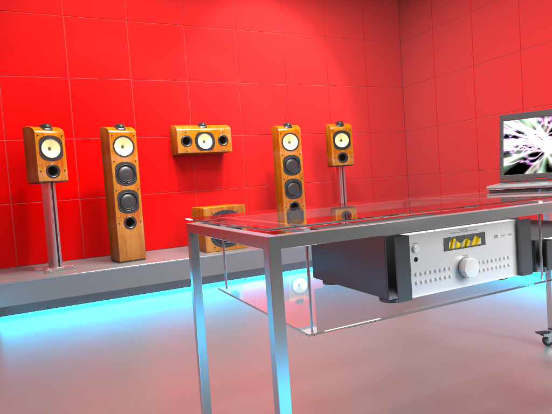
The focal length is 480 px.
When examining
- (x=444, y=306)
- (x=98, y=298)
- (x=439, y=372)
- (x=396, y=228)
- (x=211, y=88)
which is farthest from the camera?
(x=211, y=88)

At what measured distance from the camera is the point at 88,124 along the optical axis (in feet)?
13.1

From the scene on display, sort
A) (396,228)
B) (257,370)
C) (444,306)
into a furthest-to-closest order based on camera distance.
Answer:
(444,306), (257,370), (396,228)

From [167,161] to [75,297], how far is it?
144 cm

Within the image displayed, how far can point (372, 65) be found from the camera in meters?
5.25

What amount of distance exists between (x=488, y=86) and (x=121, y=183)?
3356 mm

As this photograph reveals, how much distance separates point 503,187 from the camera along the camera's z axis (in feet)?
5.23

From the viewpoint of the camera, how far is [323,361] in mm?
2033

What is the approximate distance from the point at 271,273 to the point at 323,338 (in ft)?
5.19

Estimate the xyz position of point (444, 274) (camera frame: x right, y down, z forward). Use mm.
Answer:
(389, 156, 1099)

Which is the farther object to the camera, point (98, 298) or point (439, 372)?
point (98, 298)

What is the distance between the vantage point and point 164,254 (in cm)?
390

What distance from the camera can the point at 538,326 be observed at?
7.48ft

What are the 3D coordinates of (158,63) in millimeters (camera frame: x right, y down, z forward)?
(-1044, -1274, 4238)

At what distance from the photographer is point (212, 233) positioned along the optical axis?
3.74 feet

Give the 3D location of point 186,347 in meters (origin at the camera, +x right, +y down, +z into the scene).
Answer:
(-0.44, 0.69, 2.34)

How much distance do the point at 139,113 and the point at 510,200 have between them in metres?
3.60

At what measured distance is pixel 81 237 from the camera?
157 inches

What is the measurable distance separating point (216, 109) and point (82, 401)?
3.15 metres

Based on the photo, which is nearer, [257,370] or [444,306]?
[257,370]

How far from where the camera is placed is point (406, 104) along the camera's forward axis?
540 cm

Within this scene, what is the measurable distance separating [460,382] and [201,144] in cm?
303

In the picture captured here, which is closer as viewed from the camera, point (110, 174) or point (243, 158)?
point (110, 174)
